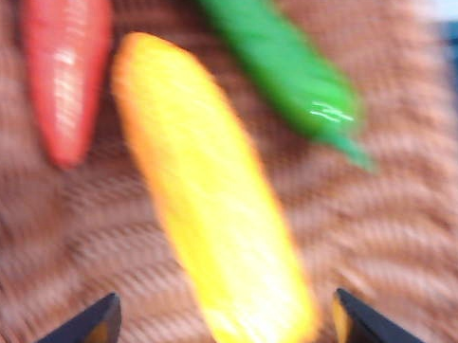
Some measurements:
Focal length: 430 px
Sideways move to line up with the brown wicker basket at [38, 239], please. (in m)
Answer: Close to 0.079 metres left.
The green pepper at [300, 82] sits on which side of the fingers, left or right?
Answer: Right for the green pepper at [300, 82].
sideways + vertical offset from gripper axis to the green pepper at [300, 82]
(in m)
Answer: It's 0.032 metres right and 0.052 metres up.
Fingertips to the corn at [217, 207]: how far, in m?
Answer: Close to 0.051 metres.
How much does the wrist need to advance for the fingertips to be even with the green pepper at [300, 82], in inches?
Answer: Still 3.9 inches.
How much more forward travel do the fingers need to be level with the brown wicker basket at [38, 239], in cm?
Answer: Still 5.5 centimetres.
